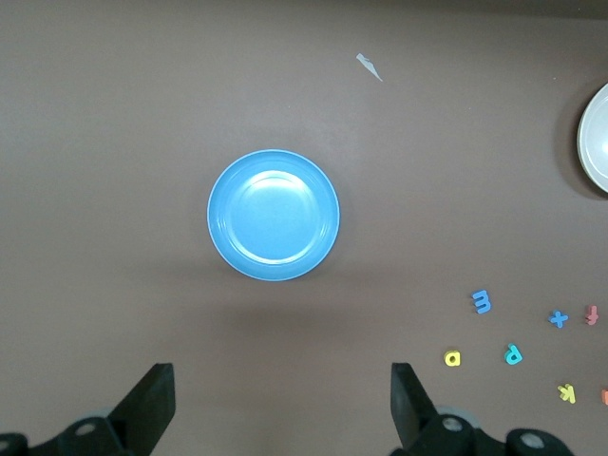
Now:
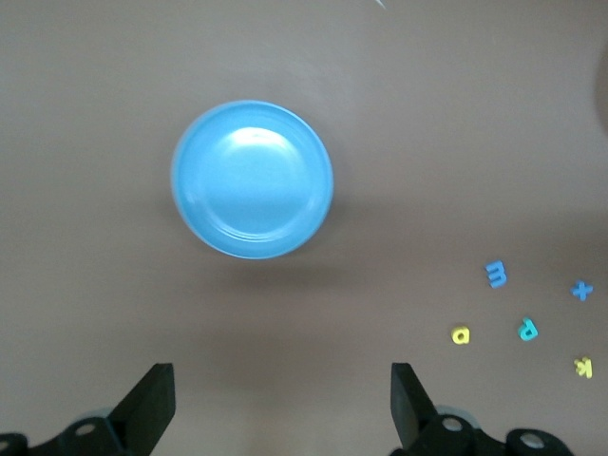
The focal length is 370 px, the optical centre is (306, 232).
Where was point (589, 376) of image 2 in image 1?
[572, 402]
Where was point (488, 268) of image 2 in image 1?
[474, 296]
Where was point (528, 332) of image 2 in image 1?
[513, 357]
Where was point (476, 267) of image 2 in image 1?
[463, 295]
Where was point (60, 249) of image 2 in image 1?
[104, 268]
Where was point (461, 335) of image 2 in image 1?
[452, 358]
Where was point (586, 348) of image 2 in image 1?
[567, 374]
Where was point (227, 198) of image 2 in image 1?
[250, 228]
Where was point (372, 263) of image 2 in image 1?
[373, 289]
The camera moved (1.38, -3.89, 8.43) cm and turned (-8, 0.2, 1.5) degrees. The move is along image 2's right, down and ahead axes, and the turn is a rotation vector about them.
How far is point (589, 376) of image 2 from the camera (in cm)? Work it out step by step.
Match in image 1: (572, 402)
Lens distortion: small
With the camera's turn undone = (572, 402) rotated by (8, -0.2, -1.5) degrees = (560, 336)
Disparity in y = 336 − 376 = -40 px
Pixels from centre = 336 − 232 = 104 px
Depth = (focal length × move down − pixels from centre × move ahead) ÷ disparity = (370 × (-3.89) − 104 × 8.43) ÷ (-40) = (-1439.3 − 876.72) ÷ (-40) = -2316.02 ÷ (-40) = 57.9 cm
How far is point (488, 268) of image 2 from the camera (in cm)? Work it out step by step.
Match in image 1: (474, 296)
Lens distortion: small
With the camera's turn undone = (474, 296) rotated by (8, -0.2, -1.5) degrees = (471, 239)
Disparity in y = 239 − 268 = -29 px
Pixels from centre = 239 − 232 = 7 px
Depth = (focal length × move down − pixels from centre × move ahead) ÷ disparity = (370 × (-3.89) − 7 × 8.43) ÷ (-29) = (-1439.3 − 59.01) ÷ (-29) = -1498.31 ÷ (-29) = 51.7 cm
